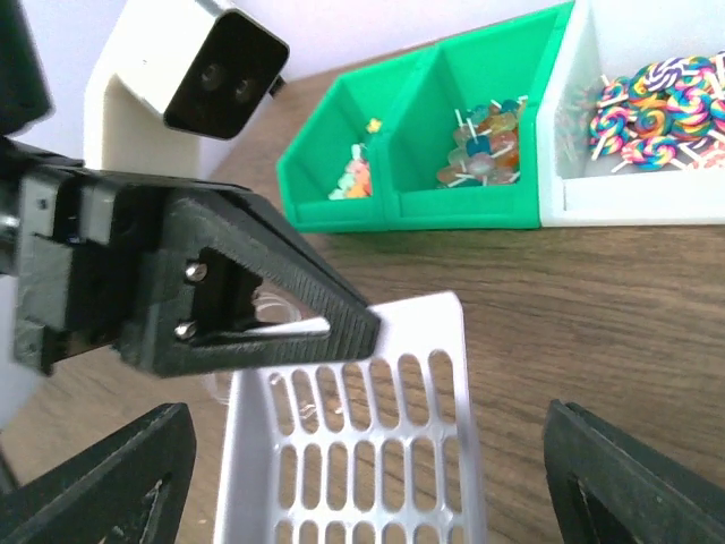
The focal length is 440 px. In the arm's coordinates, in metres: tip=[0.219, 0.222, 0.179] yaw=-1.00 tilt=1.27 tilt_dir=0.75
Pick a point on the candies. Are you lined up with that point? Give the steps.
Candies: pixel (651, 102)
Going straight down, the gripper lands at: (466, 508)
Gap right in the picture ≈ 0.152 m
Gap up in the picture ≈ 0.259 m
Picture right, in the arm's axes = (cos(yaw), sin(yaw)) = (cos(-1.00), sin(-1.00)) = (0.540, -0.841)
Picture up, in the arm's axes = (-sin(yaw), cos(yaw)) = (0.841, 0.540)
Move = gap right × picture right + gap up × picture up = 0.152 × (0.540, -0.841) + 0.259 × (0.841, 0.540) = (0.300, 0.012) m
Goal = tip + move = (0.219, 0.222) + (0.300, 0.012) = (0.519, 0.234) m
Distance to move = √(0.300² + 0.012²) = 0.300 m
Lined up (within 0.02 m)? 0.300 ≥ 0.02, so no
